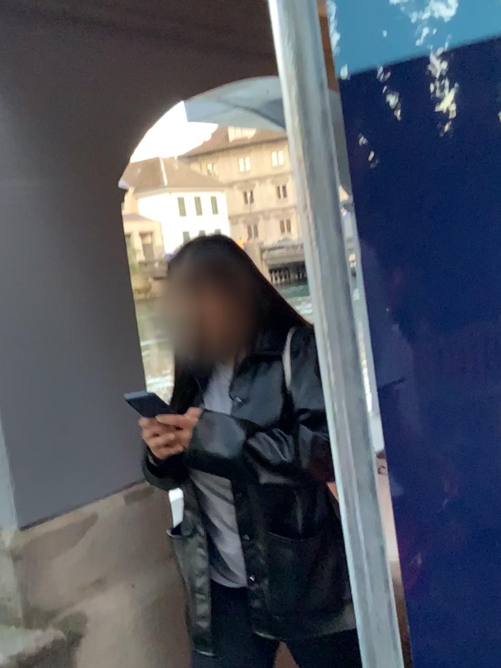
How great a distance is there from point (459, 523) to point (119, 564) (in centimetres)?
167

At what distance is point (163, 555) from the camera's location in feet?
7.23

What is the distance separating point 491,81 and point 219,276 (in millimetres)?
1294

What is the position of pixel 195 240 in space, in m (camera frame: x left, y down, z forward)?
(0.11, -0.19, 1.79)

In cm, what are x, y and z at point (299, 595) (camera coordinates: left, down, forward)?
(-10, 55, 175)

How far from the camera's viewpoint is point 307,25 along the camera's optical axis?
50cm

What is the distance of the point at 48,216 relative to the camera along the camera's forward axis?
2001mm

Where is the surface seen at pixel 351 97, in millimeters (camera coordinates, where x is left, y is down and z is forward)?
(-60, -140, 514)

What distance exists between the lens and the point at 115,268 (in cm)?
219

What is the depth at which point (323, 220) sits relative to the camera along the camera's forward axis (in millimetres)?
541

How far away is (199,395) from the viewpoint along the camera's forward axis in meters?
1.74

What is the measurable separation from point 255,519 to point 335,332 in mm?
1247

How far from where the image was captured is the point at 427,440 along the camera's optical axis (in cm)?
51

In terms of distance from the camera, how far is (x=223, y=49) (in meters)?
2.45

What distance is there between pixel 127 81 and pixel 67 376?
0.77 metres

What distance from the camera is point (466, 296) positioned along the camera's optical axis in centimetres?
50

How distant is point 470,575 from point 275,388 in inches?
46.4
